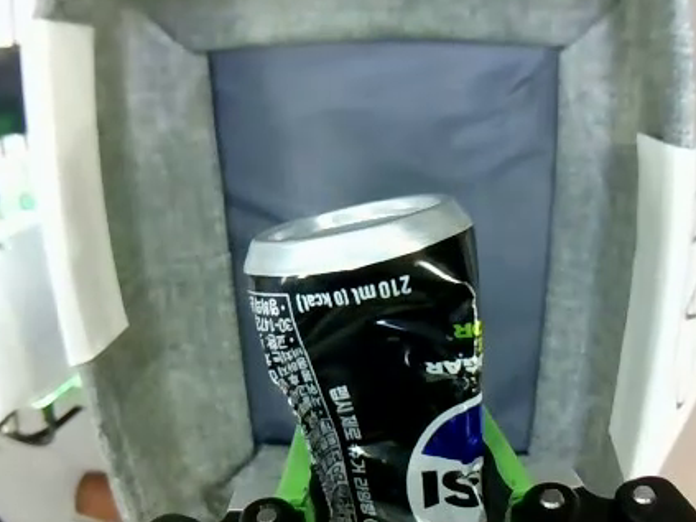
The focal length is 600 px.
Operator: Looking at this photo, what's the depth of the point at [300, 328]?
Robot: 11.3 centimeters.
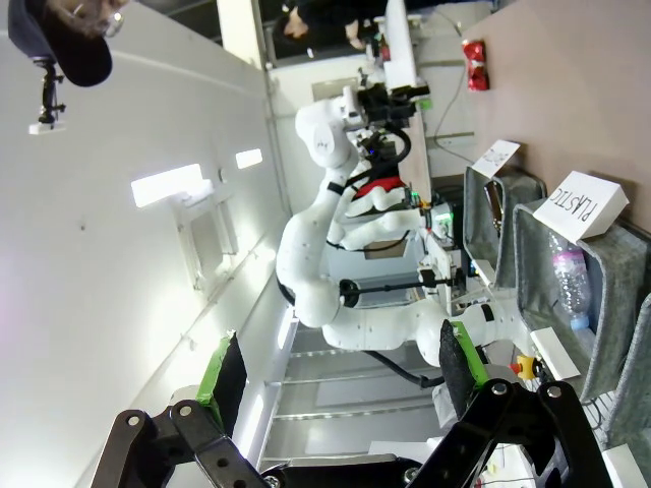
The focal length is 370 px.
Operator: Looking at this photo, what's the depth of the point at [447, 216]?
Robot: 164.9 centimeters.
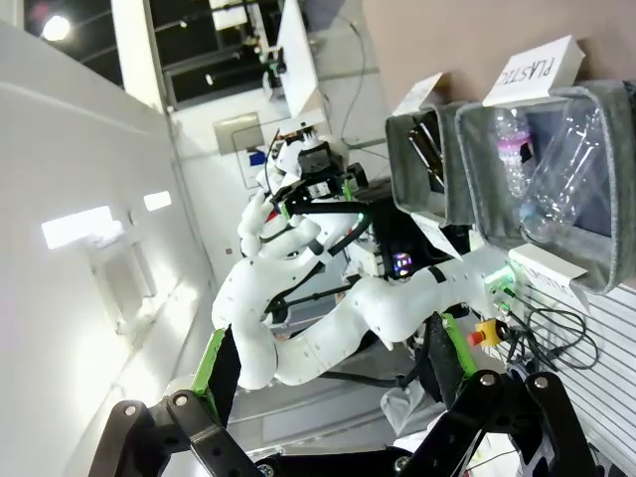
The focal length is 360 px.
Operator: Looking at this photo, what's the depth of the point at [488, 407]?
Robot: 8.4 centimeters.
